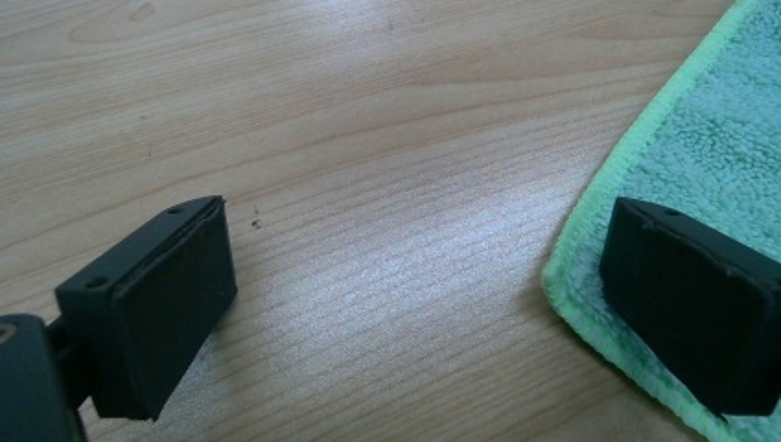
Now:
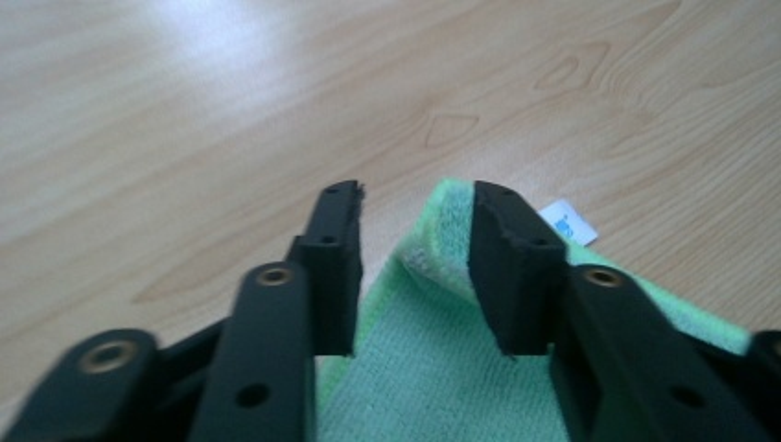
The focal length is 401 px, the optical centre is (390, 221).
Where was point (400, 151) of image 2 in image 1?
out of view
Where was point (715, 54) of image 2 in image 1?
out of view
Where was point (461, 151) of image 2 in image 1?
out of view
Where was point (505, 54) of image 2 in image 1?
out of view
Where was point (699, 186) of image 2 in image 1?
out of view
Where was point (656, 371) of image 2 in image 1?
on the gripper
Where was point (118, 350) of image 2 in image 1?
on the gripper
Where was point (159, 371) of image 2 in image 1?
on the gripper
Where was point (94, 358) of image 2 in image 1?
on the gripper
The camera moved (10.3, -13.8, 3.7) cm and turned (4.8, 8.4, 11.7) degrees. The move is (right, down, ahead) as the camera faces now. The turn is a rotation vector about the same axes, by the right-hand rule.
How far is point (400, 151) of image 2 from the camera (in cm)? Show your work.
In image 1: out of view, so can't triangulate
Depth by eye ≈ 17.3 cm
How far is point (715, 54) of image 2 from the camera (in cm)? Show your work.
In image 1: out of view, so can't triangulate
Depth by eye ≈ 22.1 cm
